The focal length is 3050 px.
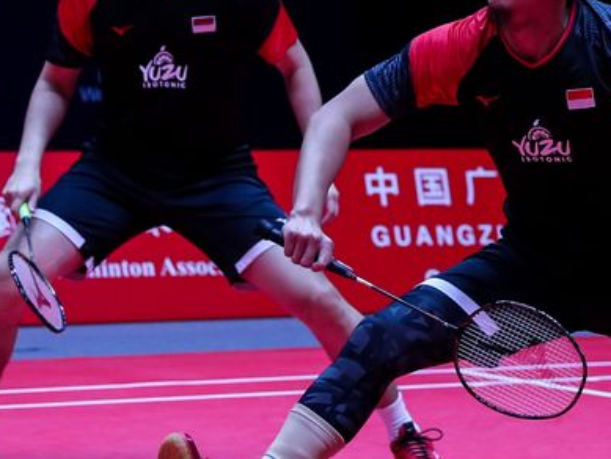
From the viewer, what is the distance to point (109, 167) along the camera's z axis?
335 inches

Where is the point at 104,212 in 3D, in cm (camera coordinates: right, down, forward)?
(-55, -5, 837)

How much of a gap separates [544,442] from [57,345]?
213 inches

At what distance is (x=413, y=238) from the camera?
1632 cm

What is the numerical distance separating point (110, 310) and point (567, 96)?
9081 mm

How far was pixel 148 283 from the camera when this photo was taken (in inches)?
611

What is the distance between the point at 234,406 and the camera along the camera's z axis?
11.1m

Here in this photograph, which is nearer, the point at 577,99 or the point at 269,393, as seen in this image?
the point at 577,99

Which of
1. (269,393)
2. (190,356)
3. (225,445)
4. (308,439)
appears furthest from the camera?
(190,356)

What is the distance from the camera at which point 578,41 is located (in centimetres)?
654

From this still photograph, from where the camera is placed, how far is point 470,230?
54.2ft

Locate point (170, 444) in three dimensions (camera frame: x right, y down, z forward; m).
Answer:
(-0.27, 0.43, 6.09)

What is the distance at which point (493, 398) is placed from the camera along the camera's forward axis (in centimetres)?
649

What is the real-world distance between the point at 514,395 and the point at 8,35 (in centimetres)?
1399

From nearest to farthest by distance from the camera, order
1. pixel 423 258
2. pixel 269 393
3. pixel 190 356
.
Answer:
pixel 269 393 < pixel 190 356 < pixel 423 258

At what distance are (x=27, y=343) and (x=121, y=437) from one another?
4.92m

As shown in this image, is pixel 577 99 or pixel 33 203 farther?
pixel 33 203

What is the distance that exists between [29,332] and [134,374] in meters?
2.96

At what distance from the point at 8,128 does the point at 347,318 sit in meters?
12.1

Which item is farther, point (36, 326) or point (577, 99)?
point (36, 326)

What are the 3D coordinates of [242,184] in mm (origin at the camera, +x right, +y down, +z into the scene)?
(-175, -125, 8509)

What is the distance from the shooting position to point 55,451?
9.44m

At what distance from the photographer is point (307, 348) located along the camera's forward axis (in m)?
14.2
